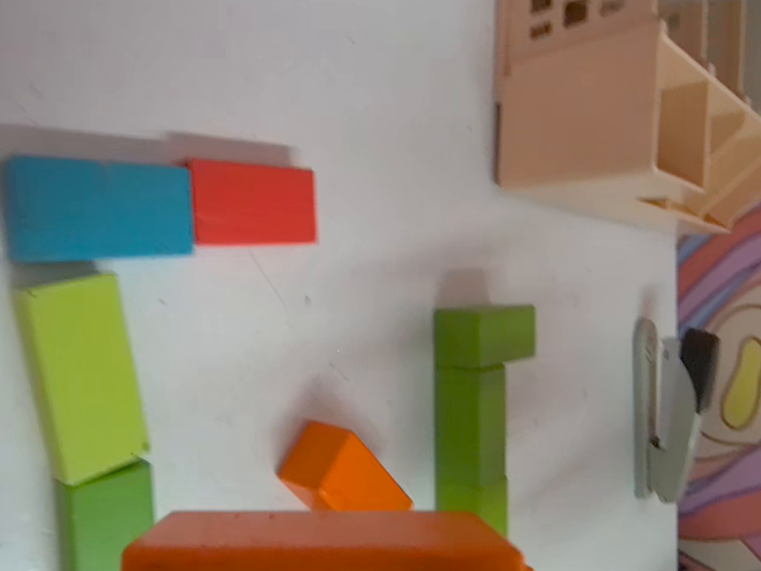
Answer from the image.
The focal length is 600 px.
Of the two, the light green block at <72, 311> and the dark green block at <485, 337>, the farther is the dark green block.
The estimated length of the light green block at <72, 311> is 61 millimeters.
